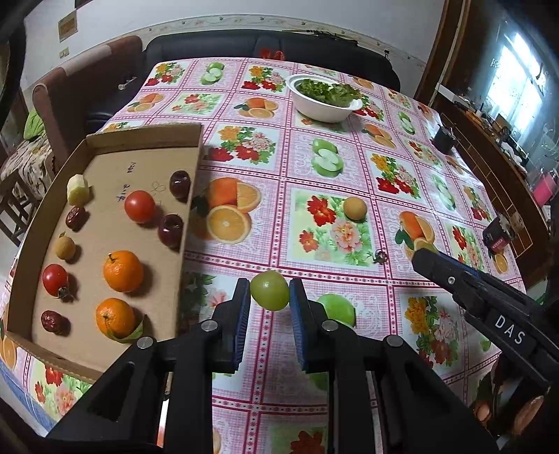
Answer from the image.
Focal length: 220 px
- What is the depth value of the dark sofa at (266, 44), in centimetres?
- 98.6 centimetres
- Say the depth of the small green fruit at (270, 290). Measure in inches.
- 4.5 inches
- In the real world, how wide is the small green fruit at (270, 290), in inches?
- 0.8 inches
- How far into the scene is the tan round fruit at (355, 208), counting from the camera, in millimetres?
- 221 millimetres
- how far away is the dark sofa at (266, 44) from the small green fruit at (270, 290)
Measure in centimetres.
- 147.7 centimetres
